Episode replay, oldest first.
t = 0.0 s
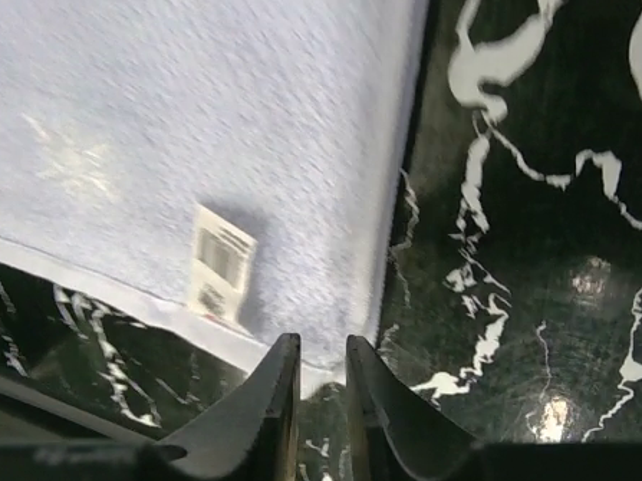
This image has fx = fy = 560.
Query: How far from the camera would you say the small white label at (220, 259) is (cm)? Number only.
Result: 20.5
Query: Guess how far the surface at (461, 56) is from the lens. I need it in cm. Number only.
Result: 13.9
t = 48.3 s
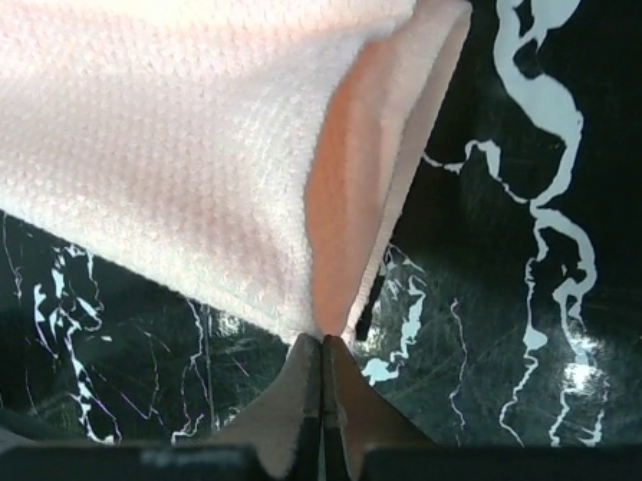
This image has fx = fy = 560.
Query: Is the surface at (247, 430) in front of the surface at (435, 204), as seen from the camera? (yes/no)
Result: Yes.
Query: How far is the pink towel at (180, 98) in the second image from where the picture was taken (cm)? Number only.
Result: 17.9
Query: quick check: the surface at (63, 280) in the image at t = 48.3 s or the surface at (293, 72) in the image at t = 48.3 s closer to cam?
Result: surface at (293, 72) in the image at t = 48.3 s
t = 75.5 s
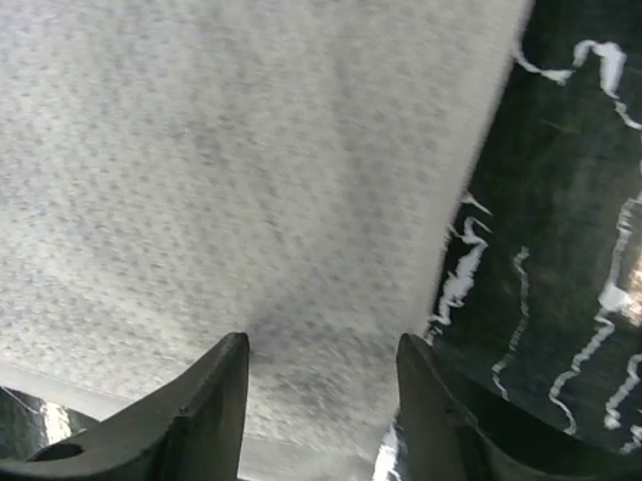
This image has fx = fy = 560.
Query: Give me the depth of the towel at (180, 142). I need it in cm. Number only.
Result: 14.6
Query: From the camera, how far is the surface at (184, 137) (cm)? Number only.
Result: 14.6
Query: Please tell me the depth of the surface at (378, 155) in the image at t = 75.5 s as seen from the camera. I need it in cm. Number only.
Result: 14.0
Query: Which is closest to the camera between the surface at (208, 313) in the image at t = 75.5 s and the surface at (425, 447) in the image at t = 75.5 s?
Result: surface at (425, 447) in the image at t = 75.5 s
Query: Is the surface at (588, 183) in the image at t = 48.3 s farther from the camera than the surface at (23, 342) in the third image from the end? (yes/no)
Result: No.
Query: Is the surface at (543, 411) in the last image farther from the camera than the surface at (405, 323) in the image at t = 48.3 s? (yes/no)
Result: No.
